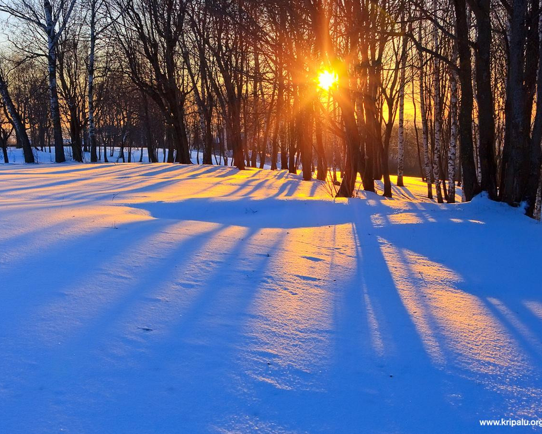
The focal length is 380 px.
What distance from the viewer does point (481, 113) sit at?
7326mm

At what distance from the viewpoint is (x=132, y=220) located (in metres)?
4.89

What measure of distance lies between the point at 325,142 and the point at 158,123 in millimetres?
16462

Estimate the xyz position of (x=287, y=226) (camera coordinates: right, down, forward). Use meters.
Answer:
(0.26, 0.15, 5.79)

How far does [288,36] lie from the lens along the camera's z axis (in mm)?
9708

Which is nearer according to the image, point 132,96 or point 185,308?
point 185,308

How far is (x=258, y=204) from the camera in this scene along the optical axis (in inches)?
292

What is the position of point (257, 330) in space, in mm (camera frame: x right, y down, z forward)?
(-83, 710, 2409)

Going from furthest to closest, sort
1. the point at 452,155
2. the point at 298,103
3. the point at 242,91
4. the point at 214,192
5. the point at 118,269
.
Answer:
the point at 242,91 → the point at 298,103 → the point at 452,155 → the point at 214,192 → the point at 118,269

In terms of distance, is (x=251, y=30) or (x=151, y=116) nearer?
(x=251, y=30)

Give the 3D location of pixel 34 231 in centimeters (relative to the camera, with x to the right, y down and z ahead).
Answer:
(-240, 14, 386)

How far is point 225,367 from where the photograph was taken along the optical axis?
202cm

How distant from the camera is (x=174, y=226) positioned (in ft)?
15.9

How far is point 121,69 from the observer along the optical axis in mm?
20029

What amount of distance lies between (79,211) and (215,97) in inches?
1053

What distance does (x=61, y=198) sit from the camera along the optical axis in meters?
6.27

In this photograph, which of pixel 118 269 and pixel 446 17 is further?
pixel 446 17

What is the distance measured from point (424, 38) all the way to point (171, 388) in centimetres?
1766

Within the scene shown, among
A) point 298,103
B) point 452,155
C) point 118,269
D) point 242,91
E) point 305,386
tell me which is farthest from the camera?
point 242,91

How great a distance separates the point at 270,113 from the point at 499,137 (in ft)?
39.1

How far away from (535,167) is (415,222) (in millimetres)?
2887

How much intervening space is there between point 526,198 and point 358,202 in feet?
9.82

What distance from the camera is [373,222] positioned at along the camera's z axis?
614 centimetres
